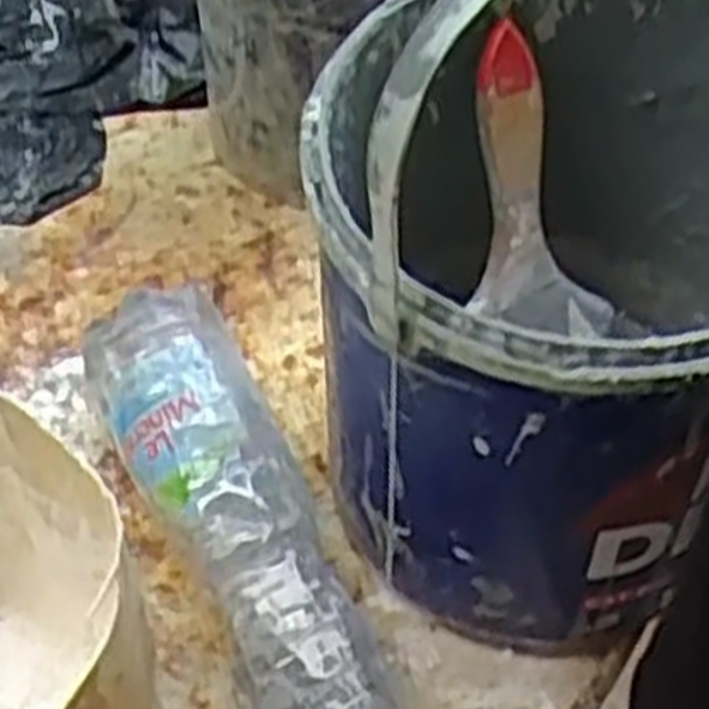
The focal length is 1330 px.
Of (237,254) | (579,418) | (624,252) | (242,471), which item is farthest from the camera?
(237,254)

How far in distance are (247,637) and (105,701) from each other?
93 mm

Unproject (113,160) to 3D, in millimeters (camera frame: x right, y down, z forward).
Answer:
(-128, -103, 705)

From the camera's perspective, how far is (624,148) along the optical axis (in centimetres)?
55.0

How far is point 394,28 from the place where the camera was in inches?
18.59

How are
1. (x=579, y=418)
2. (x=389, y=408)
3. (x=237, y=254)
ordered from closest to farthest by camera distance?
1. (x=579, y=418)
2. (x=389, y=408)
3. (x=237, y=254)

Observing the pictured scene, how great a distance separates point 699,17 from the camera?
0.484m

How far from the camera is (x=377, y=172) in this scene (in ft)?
1.162

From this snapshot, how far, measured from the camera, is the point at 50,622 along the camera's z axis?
0.521 metres

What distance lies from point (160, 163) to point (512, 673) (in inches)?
13.15

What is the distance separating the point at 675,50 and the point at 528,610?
0.217 metres

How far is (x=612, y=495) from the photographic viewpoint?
0.440 meters

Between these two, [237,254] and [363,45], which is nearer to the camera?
[363,45]

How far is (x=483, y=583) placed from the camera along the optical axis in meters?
0.502

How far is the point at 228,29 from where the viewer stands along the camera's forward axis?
0.626 m

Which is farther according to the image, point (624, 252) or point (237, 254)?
point (237, 254)

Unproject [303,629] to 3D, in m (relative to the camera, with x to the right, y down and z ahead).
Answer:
(-0.018, 0.098, 0.471)

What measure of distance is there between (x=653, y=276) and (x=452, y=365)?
218mm

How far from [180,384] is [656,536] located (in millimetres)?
190

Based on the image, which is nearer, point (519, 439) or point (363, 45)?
point (519, 439)

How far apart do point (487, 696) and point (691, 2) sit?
0.902 feet

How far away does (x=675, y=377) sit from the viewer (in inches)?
14.99

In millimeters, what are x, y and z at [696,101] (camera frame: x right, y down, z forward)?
(128, -95, 510)
